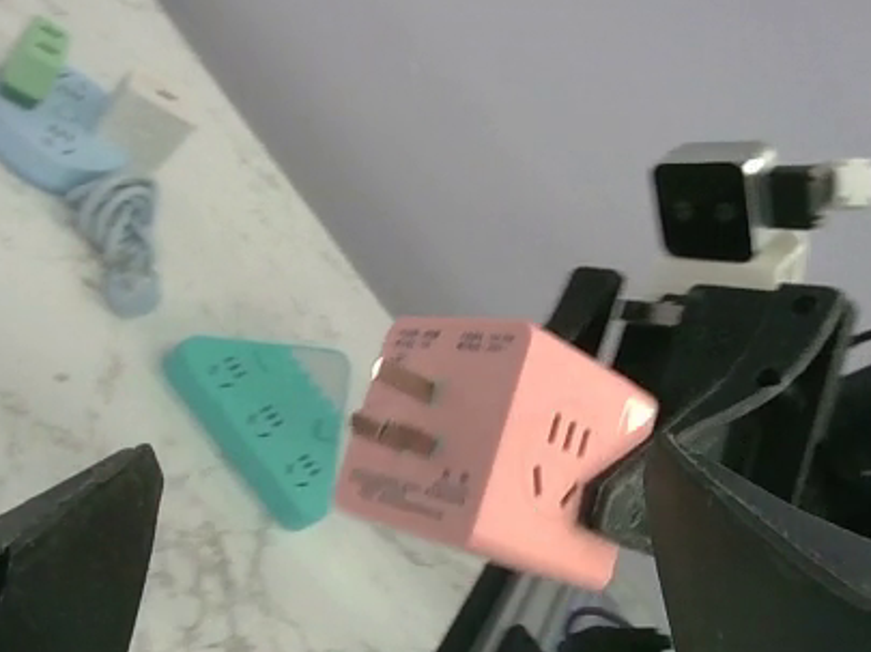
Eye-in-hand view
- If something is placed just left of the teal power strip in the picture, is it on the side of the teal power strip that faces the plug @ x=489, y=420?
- No
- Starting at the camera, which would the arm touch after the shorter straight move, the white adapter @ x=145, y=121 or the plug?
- The plug
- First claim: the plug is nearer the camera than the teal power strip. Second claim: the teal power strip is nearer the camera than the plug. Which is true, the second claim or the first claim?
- The first claim
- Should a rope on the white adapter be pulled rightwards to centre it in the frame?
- Yes
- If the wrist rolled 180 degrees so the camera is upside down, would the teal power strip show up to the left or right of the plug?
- Right
